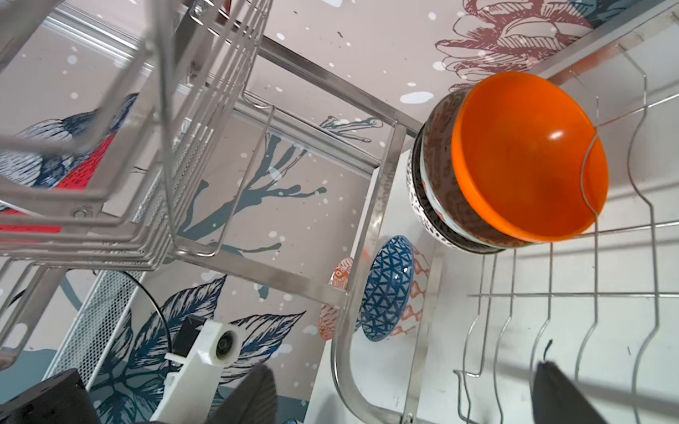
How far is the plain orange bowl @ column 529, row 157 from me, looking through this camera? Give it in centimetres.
~25.0 centimetres
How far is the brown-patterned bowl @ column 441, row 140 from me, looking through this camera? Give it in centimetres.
~24.4 centimetres
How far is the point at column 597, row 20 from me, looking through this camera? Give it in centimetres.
~34.6 centimetres
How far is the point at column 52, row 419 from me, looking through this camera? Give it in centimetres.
~33.2 centimetres
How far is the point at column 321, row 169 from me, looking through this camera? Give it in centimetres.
~83.8 centimetres
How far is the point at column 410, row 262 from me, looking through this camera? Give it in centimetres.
~41.1 centimetres
